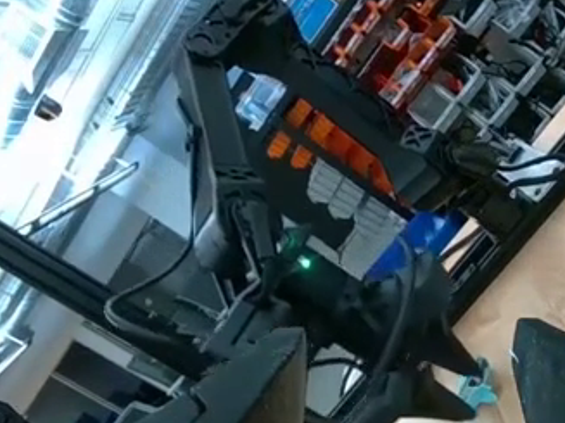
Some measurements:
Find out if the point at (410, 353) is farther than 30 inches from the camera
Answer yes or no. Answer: no
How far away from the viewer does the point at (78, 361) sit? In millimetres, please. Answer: 4861
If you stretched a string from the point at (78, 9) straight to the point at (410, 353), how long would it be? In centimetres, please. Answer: 439.8
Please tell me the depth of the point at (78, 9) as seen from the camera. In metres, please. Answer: 4.259
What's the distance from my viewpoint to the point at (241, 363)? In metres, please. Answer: 0.085
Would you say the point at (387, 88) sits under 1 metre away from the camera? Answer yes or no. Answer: no
